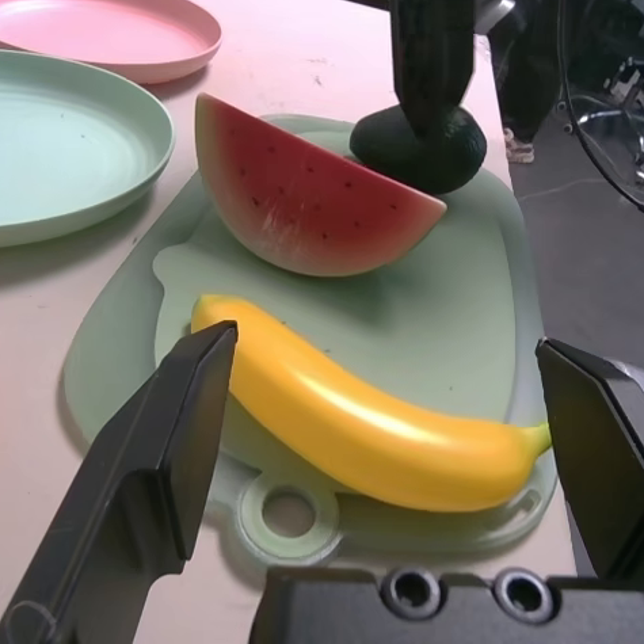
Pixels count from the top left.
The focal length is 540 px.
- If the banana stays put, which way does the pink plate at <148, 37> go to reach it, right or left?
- right
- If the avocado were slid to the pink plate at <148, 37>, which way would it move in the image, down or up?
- up
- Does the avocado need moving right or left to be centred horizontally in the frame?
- left
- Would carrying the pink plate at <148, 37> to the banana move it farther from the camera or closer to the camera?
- closer
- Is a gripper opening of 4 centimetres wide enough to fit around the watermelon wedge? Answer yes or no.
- no
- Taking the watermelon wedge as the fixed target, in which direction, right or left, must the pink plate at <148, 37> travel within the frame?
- right
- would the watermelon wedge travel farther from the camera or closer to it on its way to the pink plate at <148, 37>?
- farther
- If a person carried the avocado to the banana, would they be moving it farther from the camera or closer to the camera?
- closer
